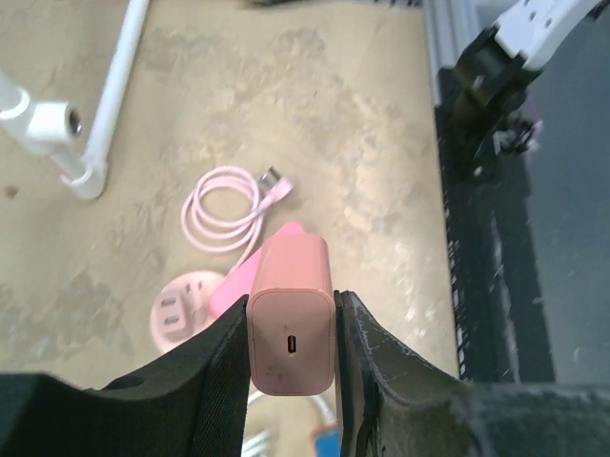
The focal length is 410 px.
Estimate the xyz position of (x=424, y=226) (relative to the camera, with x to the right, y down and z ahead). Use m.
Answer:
(0.156, -0.003, 0.526)

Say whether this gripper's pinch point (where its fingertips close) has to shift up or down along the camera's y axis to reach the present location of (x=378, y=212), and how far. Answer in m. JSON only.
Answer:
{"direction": "up", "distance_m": 0.046}

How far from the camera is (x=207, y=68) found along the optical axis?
1.972 ft

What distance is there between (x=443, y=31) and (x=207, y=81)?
1.266ft

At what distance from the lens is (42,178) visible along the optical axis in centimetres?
51.9

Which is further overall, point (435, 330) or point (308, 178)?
point (308, 178)

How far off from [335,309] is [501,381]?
0.421 m

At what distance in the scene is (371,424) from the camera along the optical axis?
0.079 m

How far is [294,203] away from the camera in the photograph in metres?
0.528

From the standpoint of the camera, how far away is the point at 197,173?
0.535m

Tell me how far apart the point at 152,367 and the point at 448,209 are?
0.501 m

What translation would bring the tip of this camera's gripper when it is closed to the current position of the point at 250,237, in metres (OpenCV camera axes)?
(-0.064, -0.014, 0.353)

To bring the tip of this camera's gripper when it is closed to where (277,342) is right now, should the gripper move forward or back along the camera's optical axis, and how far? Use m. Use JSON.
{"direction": "back", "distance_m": 0.024}

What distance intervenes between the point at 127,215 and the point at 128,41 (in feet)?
0.861

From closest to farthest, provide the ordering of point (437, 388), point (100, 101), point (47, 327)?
point (437, 388), point (47, 327), point (100, 101)

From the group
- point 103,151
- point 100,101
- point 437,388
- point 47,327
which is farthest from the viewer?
point 100,101

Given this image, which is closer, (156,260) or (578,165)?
(156,260)

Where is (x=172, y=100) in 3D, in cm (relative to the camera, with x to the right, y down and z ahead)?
(-18.4, -17.8, 57.6)

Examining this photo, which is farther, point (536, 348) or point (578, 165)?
point (578, 165)

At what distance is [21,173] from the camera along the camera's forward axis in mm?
520

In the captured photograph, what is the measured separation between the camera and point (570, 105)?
2.009ft

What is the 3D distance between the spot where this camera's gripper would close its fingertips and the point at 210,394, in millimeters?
70

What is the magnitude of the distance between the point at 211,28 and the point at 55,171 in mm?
308

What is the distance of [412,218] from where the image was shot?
0.530m

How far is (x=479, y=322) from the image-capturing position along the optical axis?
0.478 meters

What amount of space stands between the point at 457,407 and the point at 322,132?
1.812ft

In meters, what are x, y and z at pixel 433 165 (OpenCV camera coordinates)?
(0.179, -0.088, 0.562)
